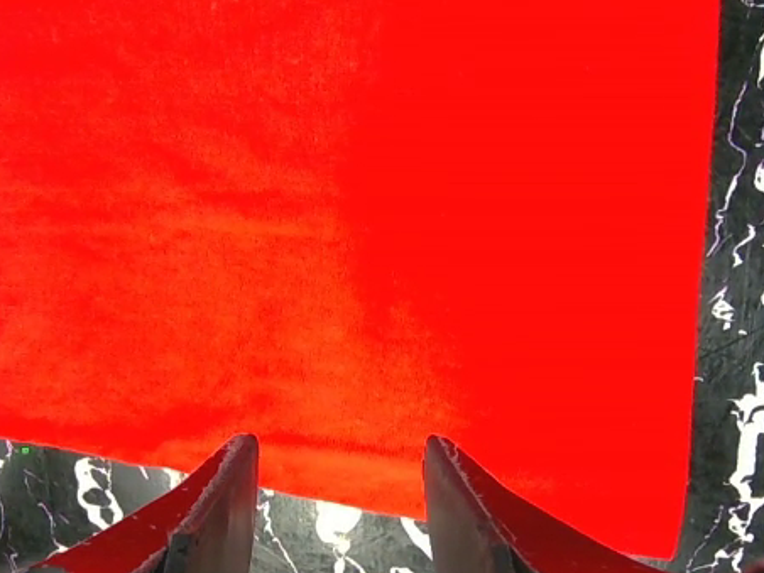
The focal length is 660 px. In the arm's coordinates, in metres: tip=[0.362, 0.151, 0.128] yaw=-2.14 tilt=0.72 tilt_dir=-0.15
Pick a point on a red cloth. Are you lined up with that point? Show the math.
Red cloth: pixel (342, 207)
Going straight down, the gripper lands at: (441, 352)
Offset right in the image ≈ -0.039 m
Offset up in the image ≈ 0.055 m
Image right, in the arm's axes = (cos(yaw), sin(yaw)) = (cos(-2.14), sin(-2.14)) = (-0.539, -0.842)
Image up, in the arm's axes = (-sin(yaw), cos(yaw)) = (0.842, -0.539)
Move = offset right × image right + offset up × image up = -0.039 × (-0.539, -0.842) + 0.055 × (0.842, -0.539) = (0.067, 0.003) m
Target = tip + move = (0.362, 0.151) + (0.067, 0.003) = (0.429, 0.154) m
Distance to move = √(0.067² + 0.003²) = 0.067 m
Lined up (within 0.02 m)? 0.067 ≥ 0.02, so no
